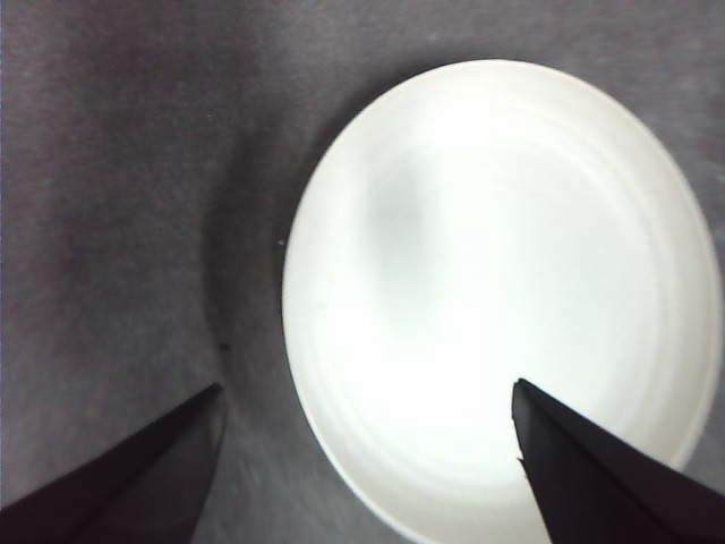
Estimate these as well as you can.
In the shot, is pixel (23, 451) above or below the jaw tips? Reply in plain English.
Pixel (23, 451) appears below the jaw tips in the shot.
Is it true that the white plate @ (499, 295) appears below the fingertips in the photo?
No.
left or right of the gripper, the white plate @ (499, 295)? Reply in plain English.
The lateral correction needed for the white plate @ (499, 295) is to the right.
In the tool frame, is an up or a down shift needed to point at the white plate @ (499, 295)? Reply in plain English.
In the gripper's own frame, the vertical direction toward the white plate @ (499, 295) is down.
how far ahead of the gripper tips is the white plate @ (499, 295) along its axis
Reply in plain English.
The approach depth from the fingertips to the white plate @ (499, 295) is about 11.0 centimetres.
